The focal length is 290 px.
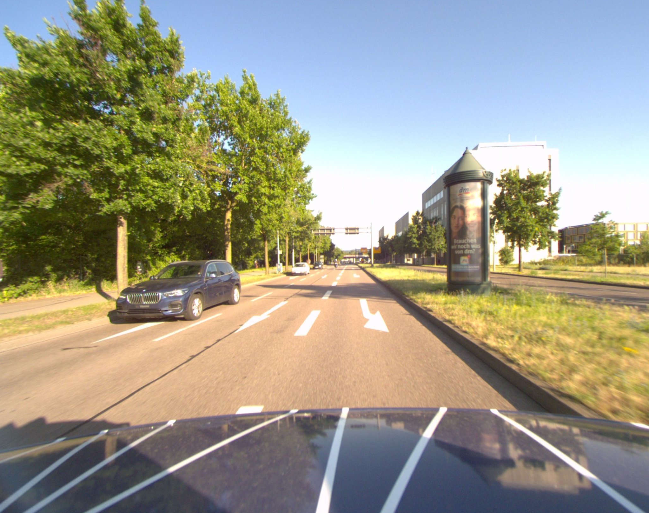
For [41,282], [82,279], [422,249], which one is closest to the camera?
[41,282]

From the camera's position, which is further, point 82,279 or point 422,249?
point 422,249

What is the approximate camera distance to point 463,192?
31.6 ft

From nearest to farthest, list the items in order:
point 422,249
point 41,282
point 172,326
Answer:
point 172,326
point 41,282
point 422,249

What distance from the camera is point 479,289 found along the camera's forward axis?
31.1 feet

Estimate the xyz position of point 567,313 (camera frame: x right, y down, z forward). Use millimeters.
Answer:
(5974, 1388, 6570)

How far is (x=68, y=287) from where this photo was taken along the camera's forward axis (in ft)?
49.3

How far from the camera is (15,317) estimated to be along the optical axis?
402 inches

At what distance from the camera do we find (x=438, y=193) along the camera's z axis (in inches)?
3076

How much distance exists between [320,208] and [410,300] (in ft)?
105

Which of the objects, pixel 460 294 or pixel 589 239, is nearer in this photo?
pixel 460 294

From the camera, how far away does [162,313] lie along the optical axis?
7.83 metres

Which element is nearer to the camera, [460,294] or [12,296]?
[460,294]

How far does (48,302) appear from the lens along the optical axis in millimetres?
13130

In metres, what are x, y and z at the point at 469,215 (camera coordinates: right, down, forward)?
(5.02, -1.38, 9.54)

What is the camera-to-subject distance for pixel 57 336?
755 cm

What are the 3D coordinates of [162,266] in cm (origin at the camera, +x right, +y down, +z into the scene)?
(-1188, 76, 2254)

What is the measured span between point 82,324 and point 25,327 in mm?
1676

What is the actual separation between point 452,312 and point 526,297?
3.80m

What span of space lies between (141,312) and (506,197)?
31049 millimetres

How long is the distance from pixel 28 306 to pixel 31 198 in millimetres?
5800

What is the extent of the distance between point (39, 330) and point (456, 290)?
12048 mm

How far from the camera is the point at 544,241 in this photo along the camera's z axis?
24802mm
